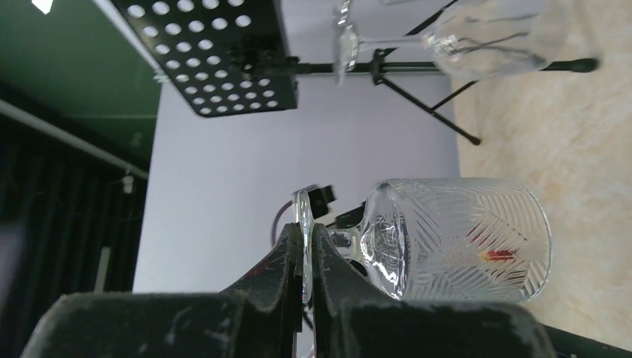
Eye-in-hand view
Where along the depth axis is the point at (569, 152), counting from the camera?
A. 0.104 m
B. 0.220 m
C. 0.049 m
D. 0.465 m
D
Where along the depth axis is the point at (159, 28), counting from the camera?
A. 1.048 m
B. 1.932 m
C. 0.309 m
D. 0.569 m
D
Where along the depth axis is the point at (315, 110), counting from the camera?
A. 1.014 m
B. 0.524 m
A
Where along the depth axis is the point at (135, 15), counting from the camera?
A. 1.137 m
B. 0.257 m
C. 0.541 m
C
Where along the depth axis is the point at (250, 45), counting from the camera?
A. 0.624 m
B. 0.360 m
A
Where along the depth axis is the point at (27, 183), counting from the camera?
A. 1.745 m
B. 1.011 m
A
